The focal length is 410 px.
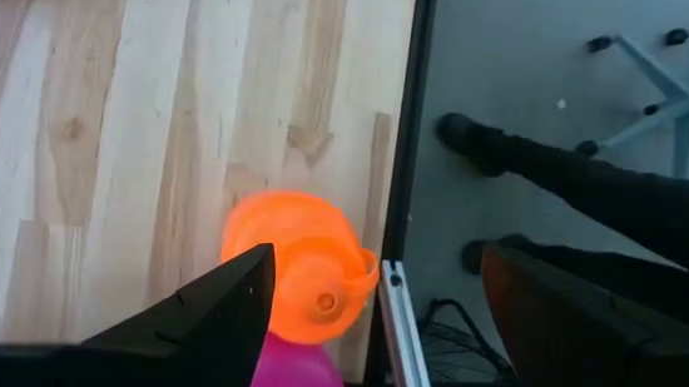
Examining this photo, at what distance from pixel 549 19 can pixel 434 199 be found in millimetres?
761

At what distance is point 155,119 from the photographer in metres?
0.307

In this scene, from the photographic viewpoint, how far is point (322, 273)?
155 mm

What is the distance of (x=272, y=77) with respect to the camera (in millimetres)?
330

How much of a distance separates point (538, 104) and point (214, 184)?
52.03 inches

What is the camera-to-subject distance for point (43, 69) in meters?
0.285

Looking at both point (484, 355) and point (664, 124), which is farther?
point (664, 124)

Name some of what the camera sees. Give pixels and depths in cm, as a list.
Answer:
- pink bottle (295,377): 20.7 cm
- orange bottle (298,264): 15.5 cm

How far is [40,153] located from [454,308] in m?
1.167

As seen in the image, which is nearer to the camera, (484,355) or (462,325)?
(484,355)

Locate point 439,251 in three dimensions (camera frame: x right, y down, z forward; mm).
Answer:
(287, 175, 1238)

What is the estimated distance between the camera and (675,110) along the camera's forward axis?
1361 mm

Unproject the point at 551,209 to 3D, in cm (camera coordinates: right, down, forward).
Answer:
(69.7, 5.5, 135.8)

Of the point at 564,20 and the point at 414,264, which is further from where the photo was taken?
the point at 564,20

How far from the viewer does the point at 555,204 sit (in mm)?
1362

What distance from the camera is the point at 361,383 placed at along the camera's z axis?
1.172 ft

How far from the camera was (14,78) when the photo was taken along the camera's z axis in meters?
0.280

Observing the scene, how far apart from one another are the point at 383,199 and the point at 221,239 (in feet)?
0.466
